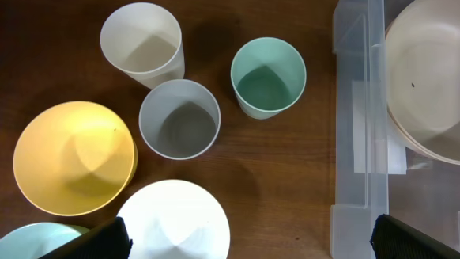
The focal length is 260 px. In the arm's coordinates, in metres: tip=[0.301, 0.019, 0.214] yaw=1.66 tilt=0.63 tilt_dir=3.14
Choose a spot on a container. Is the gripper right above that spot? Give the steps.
Container: at (441, 189)
Going straight down, the gripper lands at: (240, 198)
Gap right in the image: about 0.267 m
Gap up in the image: about 0.011 m
Image right, in the arm's axes = (cos(yaw), sin(yaw)) = (cos(1.66), sin(1.66)) = (-0.089, 0.996)
Image up, in the arm's axes = (-sin(yaw), cos(yaw)) = (-0.996, -0.089)
Move = gap right * image right + gap up * image up = 0.267 * (-0.089, 0.996) + 0.011 * (-0.996, -0.089) = (-0.035, 0.265) m
New position = tip + move = (0.301, 0.019) + (-0.035, 0.265) = (0.266, 0.284) m
Distance to move = sqrt((-0.035)^2 + 0.265^2) = 0.267 m
Lined up (within 0.02 m)? 0.267 >= 0.02, so no
